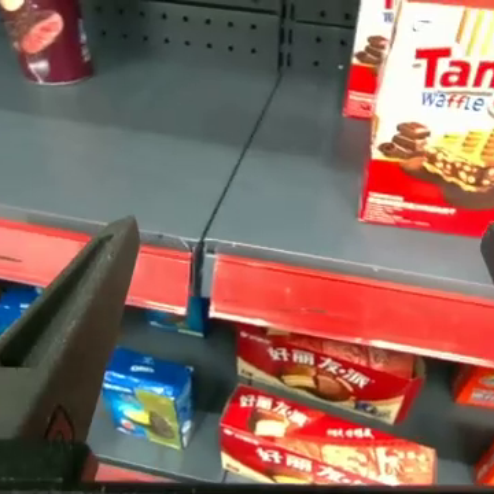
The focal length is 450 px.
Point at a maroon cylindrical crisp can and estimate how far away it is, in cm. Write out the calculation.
Position in the image: (47, 29)
Opposite edges: (12, 46), (84, 31)
Span in the image = sqrt((84 - 12)^2 + (46 - 31)^2) = 74 px
Physical span: about 6.6 cm
Depth = focal length * physical span / span in the image = 450 * 6.6 / 74 = 40.1 cm
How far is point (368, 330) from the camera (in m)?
0.281
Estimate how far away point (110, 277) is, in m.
0.104
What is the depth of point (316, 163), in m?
0.363
